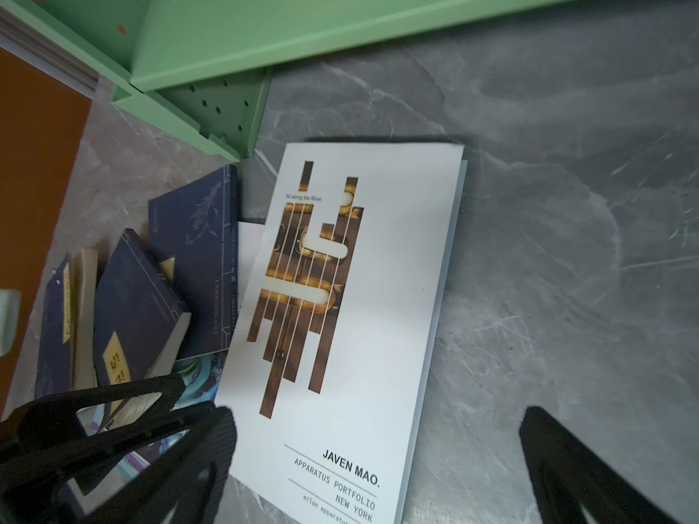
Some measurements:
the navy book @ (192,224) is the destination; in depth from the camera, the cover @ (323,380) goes farther
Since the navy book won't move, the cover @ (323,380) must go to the left in the image to meet it.
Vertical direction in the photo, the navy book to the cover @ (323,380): down.
